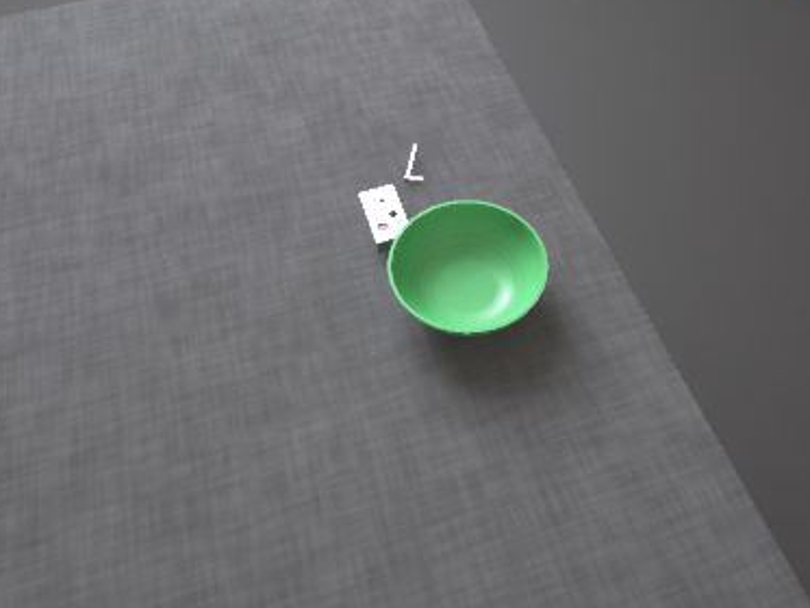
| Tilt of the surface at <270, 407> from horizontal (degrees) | 0 |
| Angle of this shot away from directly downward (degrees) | 31 |
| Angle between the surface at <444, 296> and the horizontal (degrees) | 2 |
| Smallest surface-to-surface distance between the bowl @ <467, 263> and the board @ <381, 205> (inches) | 0.6 |
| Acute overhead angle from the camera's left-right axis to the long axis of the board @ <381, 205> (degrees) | 72 |
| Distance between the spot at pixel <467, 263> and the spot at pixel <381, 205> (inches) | 4.1 |
